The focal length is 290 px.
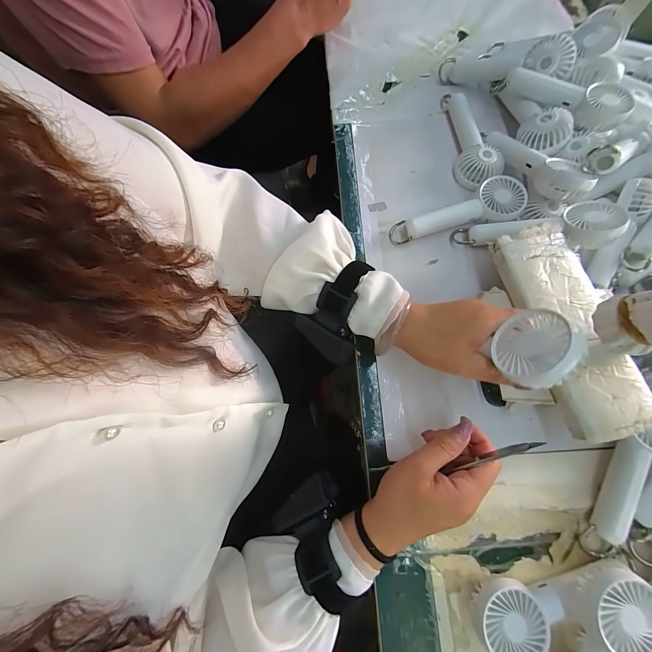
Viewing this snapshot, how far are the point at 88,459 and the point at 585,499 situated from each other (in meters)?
0.417

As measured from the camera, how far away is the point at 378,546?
0.234 meters

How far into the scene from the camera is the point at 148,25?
1.532ft

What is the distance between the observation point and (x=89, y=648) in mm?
139

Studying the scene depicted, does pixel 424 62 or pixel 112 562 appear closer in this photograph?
pixel 112 562

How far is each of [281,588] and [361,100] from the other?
1.940 ft

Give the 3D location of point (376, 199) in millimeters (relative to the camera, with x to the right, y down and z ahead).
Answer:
(67, -167, 383)

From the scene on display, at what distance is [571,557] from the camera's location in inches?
10.75

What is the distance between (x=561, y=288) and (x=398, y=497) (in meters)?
0.260

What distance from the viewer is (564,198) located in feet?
1.100

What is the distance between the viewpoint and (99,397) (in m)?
0.156

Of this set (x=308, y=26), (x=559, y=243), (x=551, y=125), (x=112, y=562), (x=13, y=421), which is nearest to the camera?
(x=13, y=421)

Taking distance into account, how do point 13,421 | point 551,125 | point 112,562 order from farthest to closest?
point 551,125
point 112,562
point 13,421

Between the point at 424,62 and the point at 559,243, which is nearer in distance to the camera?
the point at 559,243

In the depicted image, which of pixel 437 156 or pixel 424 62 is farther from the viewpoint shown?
pixel 424 62

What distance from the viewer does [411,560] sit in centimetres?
27.4

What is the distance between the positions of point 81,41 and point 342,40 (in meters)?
0.362

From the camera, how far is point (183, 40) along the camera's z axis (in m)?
0.536

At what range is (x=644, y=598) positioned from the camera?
21.8 cm

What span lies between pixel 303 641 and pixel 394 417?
19.3cm

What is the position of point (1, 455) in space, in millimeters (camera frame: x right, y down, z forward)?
(-131, 52, 118)

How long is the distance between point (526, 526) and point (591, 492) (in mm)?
76

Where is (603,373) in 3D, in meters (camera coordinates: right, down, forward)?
(0.258, 0.044, 0.271)
